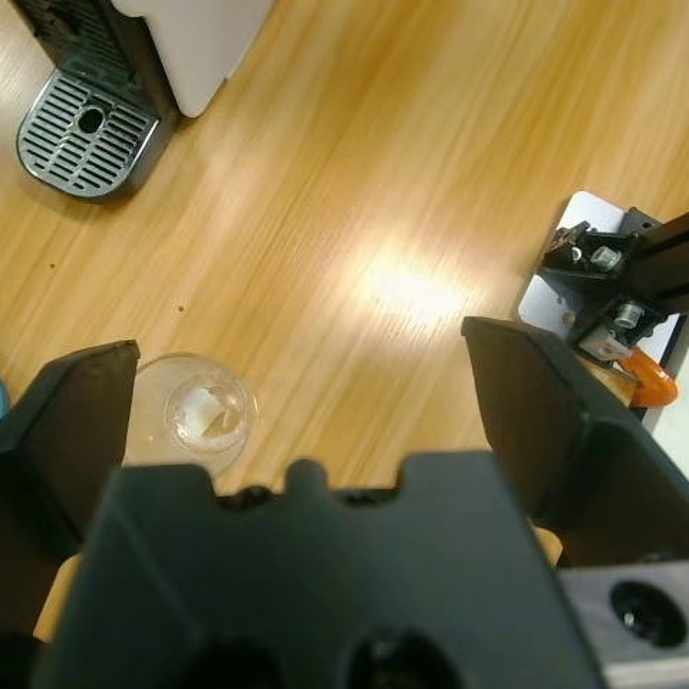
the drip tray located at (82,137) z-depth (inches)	11.5
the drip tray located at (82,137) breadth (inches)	3.2
